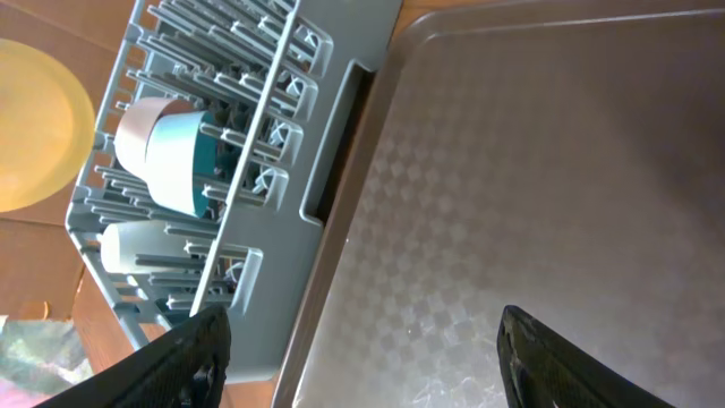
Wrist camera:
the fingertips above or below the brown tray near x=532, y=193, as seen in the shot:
below
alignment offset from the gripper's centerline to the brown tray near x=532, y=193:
0.11 m right; 0.02 m down
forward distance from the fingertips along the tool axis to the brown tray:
0.15 m
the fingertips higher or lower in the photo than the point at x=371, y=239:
lower
